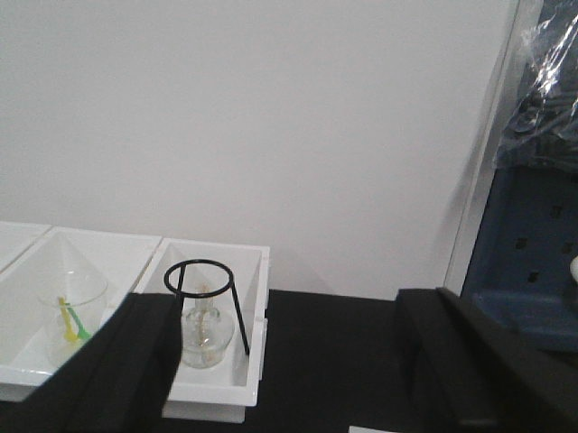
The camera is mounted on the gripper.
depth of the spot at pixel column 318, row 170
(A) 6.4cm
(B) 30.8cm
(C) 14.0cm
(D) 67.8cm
(D) 67.8cm
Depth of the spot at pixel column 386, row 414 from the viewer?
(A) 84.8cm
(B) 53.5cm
(B) 53.5cm
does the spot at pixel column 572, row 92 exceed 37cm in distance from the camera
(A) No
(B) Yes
(B) Yes
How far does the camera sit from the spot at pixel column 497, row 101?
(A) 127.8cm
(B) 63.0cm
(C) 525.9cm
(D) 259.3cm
(B) 63.0cm
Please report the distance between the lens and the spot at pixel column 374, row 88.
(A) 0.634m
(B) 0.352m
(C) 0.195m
(A) 0.634m
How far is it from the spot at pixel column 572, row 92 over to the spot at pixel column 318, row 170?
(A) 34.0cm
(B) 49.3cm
(A) 34.0cm
